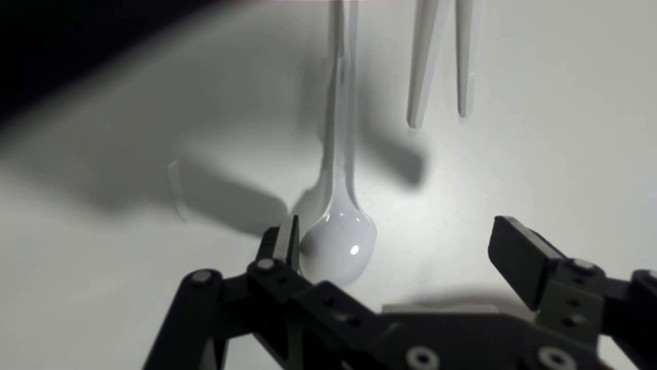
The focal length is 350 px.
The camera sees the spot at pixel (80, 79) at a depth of 117 mm.
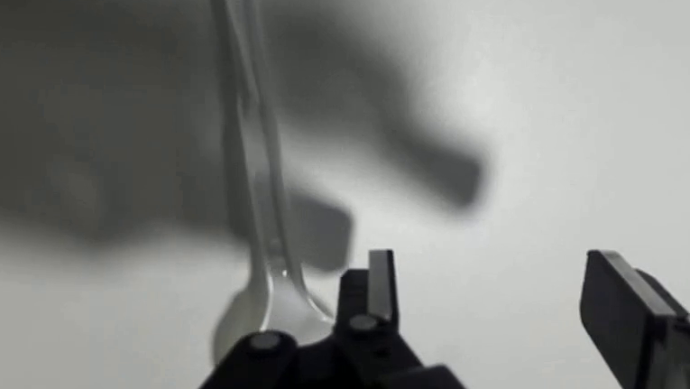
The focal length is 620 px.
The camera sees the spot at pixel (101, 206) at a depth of 148 mm.
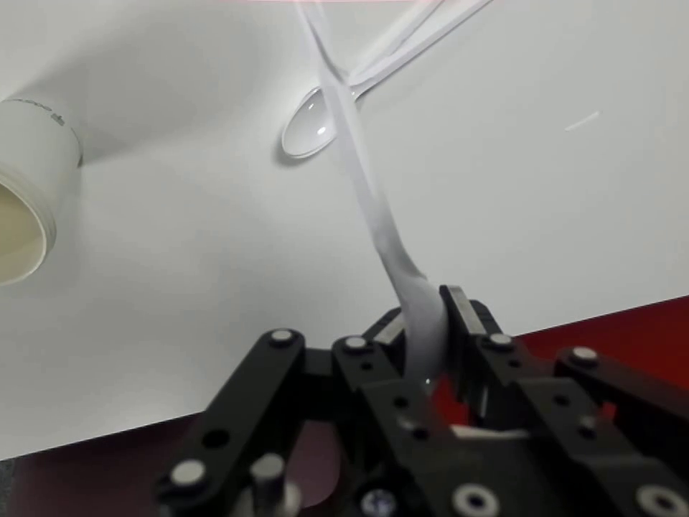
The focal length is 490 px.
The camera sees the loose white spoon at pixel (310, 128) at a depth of 310 mm.
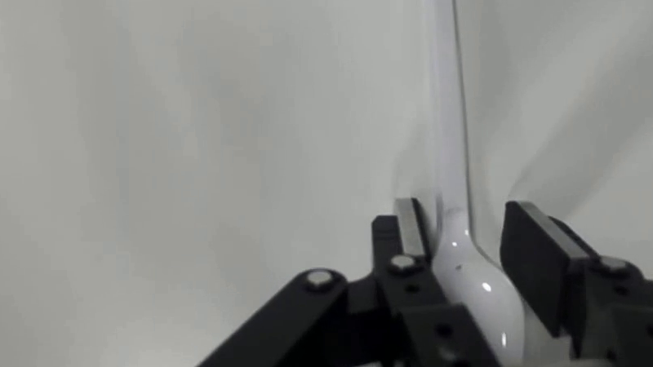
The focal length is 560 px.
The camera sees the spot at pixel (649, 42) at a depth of 144 mm.
